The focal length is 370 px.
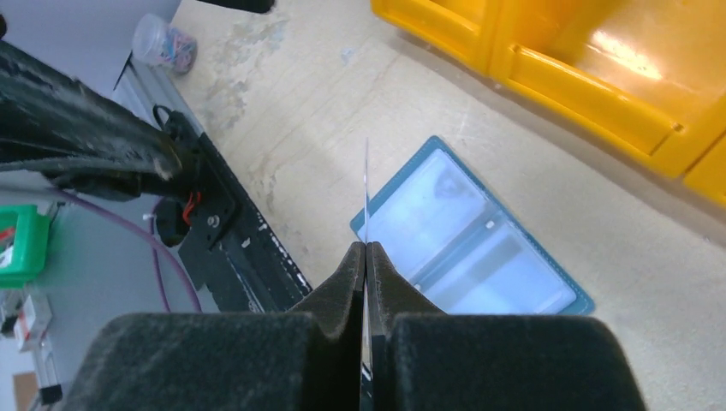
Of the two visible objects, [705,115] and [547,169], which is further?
[547,169]

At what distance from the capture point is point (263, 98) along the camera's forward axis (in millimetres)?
406

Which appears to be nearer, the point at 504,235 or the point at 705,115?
the point at 705,115

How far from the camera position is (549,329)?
0.108 ft

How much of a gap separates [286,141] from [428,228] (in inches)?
7.30

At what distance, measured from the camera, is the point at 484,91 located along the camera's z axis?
27.0 cm

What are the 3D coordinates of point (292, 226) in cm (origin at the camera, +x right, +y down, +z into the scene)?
(-7.6, 1.4, 36.3)

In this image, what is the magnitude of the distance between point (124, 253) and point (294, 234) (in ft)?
1.073

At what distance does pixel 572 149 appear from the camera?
235 mm

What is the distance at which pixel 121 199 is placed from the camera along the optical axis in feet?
1.271

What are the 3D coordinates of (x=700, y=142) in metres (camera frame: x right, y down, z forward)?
(0.145, -0.030, 0.162)

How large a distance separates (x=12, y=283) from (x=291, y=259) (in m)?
0.662

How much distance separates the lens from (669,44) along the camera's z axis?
0.691 ft

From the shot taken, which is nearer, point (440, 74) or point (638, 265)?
point (638, 265)

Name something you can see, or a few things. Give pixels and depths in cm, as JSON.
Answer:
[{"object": "small jar", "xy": [163, 43], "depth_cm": 46.7}, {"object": "card", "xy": [367, 193], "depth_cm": 31.6}]

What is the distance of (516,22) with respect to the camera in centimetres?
20.3

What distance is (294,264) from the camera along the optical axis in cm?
35.5

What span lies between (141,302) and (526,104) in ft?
1.677
